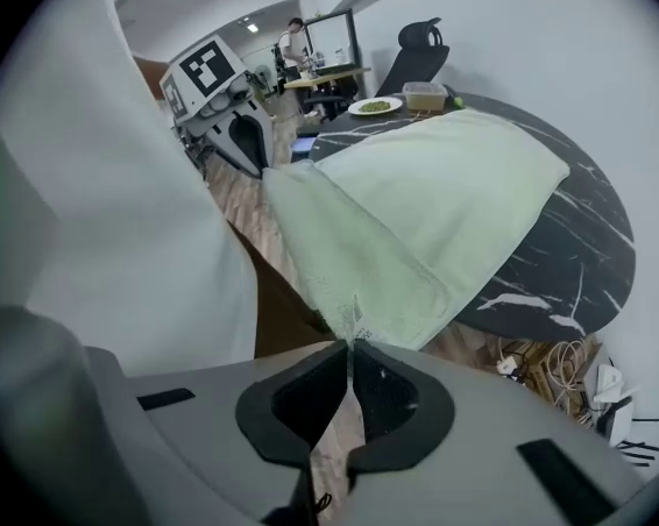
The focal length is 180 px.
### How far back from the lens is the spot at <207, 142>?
18.1 cm

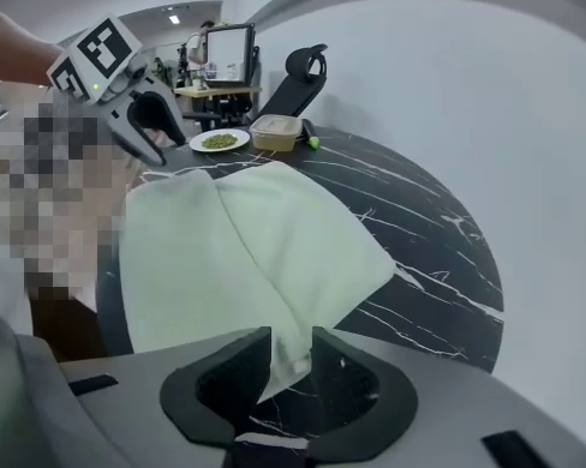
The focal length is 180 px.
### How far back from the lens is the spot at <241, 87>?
116.4 cm

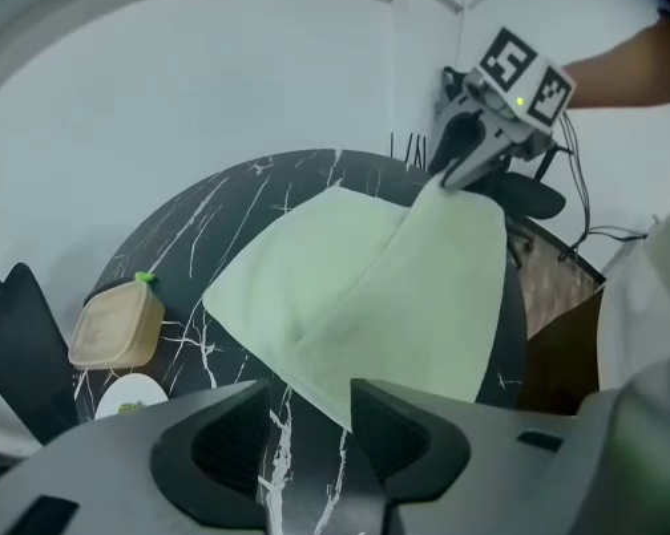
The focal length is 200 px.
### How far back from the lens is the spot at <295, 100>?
64.2 cm

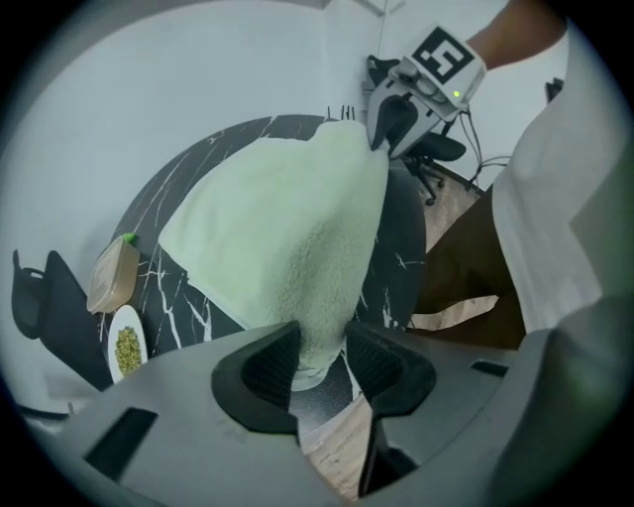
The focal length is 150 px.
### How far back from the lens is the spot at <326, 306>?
10.8 cm

